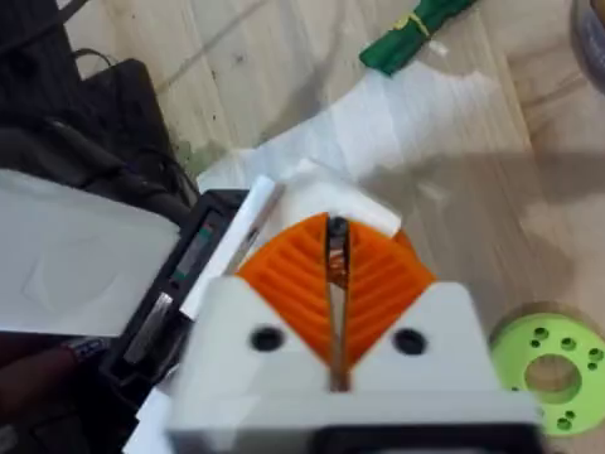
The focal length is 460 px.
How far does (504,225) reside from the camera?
0.34 meters

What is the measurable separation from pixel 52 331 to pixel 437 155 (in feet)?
0.92

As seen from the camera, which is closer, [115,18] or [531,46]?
[531,46]

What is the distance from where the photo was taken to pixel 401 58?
34.5 centimetres

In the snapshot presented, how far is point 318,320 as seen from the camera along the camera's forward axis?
4.77 inches

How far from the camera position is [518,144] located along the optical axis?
33.5 centimetres

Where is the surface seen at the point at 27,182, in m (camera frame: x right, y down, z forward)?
(-0.099, -0.016, 0.172)

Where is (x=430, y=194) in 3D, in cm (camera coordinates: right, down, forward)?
(10.2, -2.6, 36.1)

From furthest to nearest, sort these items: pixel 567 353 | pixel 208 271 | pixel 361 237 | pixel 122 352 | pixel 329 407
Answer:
1. pixel 567 353
2. pixel 122 352
3. pixel 208 271
4. pixel 361 237
5. pixel 329 407

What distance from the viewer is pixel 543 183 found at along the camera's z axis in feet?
1.09

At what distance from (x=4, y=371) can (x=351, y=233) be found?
1.78m

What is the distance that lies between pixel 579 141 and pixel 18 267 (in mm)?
346

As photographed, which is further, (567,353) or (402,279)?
(567,353)

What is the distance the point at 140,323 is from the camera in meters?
0.22

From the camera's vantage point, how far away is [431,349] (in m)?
0.11

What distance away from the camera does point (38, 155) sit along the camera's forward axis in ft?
0.75

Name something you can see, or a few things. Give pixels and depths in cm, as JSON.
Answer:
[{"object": "green vegetable", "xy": [415, 32], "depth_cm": 33.5}]

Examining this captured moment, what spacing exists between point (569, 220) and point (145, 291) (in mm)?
293
